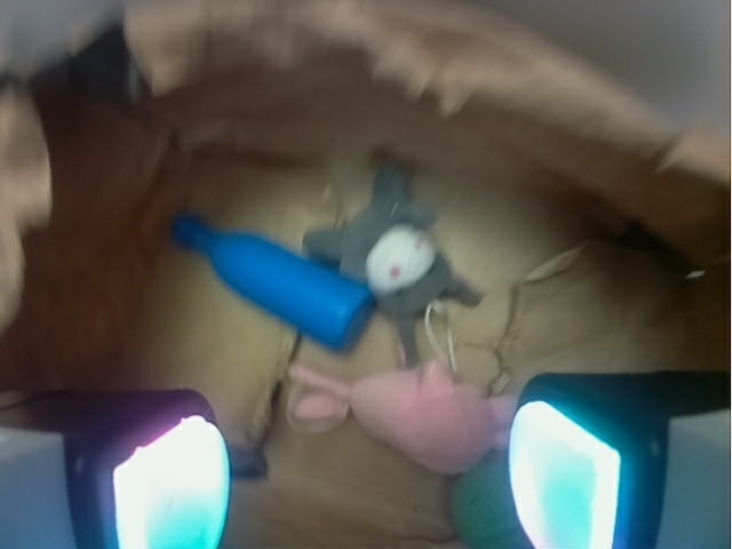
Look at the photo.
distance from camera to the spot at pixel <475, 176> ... 20.7 cm.
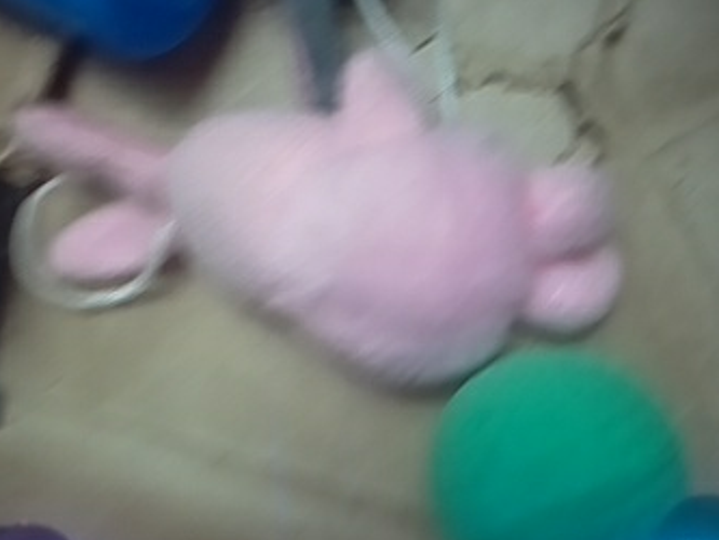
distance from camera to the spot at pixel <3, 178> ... 15.3 cm.
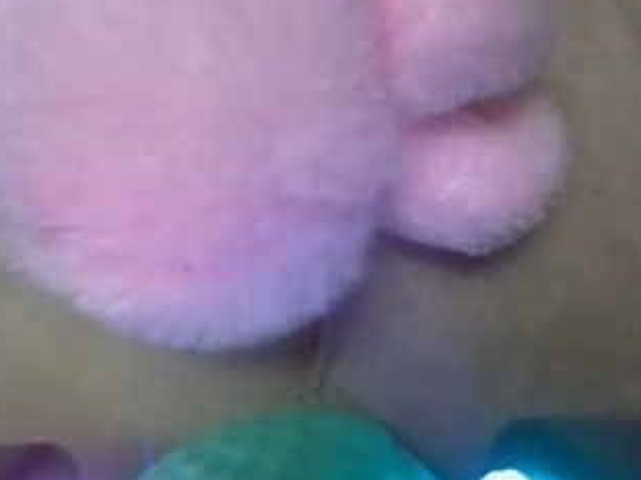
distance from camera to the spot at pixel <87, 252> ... 5.5 cm.
